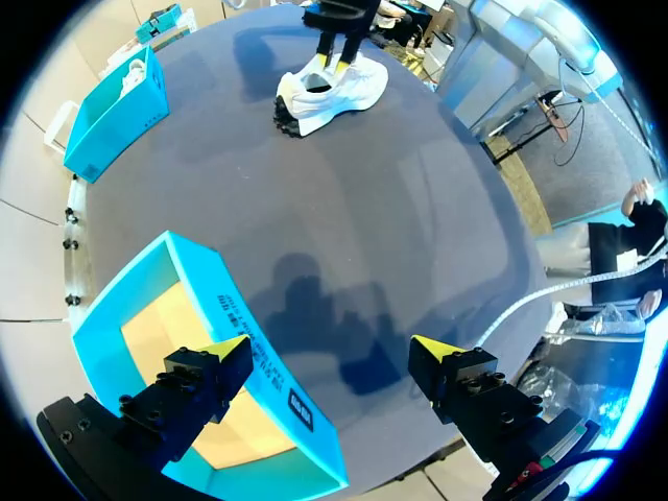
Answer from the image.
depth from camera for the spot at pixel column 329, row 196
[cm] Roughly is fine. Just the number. 36
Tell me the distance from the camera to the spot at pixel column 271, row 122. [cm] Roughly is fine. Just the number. 37
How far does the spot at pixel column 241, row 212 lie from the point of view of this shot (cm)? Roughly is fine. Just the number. 34
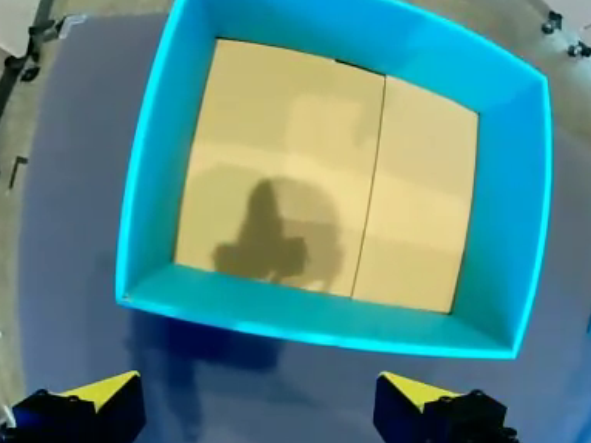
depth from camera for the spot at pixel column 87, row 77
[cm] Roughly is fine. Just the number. 34
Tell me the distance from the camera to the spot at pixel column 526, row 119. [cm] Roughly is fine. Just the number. 29
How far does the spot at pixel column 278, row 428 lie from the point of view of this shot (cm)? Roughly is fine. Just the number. 37
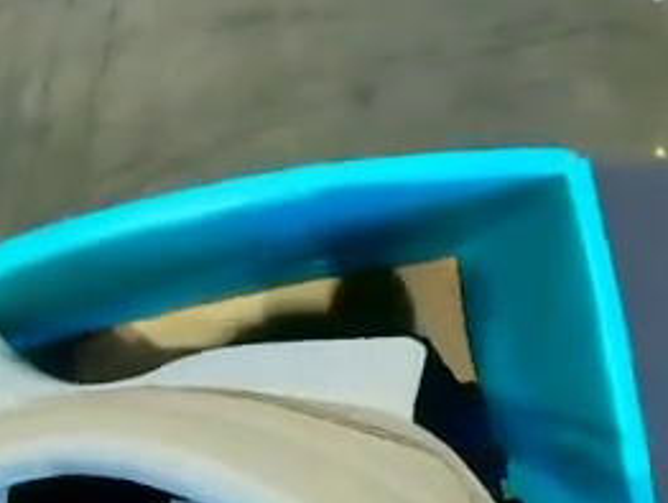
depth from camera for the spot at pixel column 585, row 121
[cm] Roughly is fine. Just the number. 113
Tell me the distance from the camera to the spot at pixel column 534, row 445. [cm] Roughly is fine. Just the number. 20
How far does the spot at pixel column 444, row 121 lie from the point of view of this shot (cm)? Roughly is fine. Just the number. 112
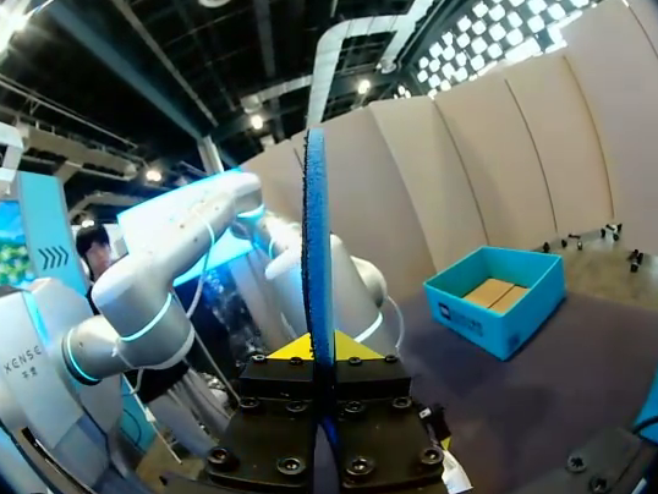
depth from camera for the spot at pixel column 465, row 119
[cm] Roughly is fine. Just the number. 191
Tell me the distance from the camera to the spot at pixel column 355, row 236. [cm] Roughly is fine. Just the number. 199
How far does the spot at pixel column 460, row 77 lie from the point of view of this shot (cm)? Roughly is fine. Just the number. 372
